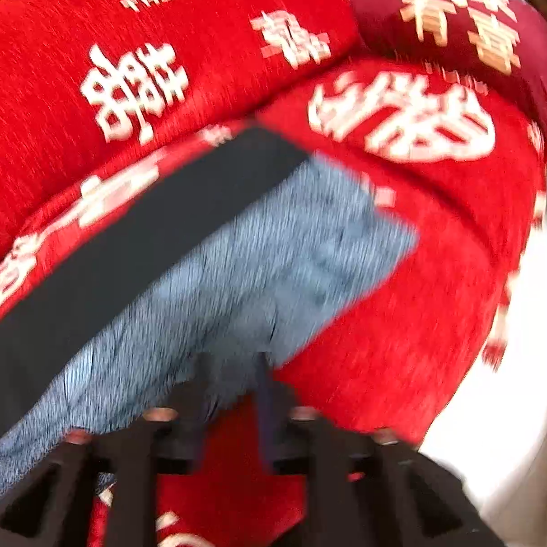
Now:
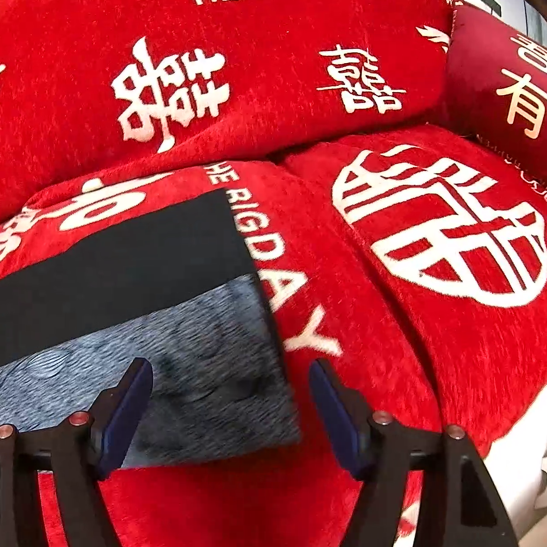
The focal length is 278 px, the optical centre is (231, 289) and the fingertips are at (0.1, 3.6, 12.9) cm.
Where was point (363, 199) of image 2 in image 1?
[338, 121]
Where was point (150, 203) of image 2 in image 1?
[170, 167]
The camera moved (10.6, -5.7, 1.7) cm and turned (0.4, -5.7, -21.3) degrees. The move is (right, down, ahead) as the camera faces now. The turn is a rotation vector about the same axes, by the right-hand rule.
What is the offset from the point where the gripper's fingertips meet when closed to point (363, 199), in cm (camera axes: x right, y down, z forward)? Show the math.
Match in image 1: (338, 121)
Lens distortion: too large to triangulate
Depth by eye: about 28.2 cm
Right of the camera: about 15.2 cm
Down from the camera: about -10.4 cm
Offset = (right, down, depth) - fingertips = (15.2, -10.4, 28.2) - (0.1, 3.6, 12.9) = (15.1, -14.0, 15.3) cm
Is that point where the fingertips would close? no
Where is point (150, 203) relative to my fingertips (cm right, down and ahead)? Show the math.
Match in image 1: (170, 167)
Lens distortion: large, but it mostly cancels out here
Without the rotation = (170, 167) rotated by (-0.4, 5.7, 21.3) degrees = (245, 162)
Shift in x = 245 - 150 = 95 px
Pixels from centre = 245 - 231 = 14 px
Depth = (focal length * move right - pixels from centre * move ahead) / shift = (278 * 10.6 - 14 * 1.7) / 95 = (2946.8 - 23.8) / 95 = 2923 / 95 = 30.8 cm
Right of the camera: about -9.6 cm
Down from the camera: about -10.2 cm
Offset = (right, down, depth) - fingertips = (-9.6, -10.2, 30.8) - (0.1, 3.6, 12.9) = (-9.7, -13.8, 17.9) cm
Is that point where the fingertips would close? no
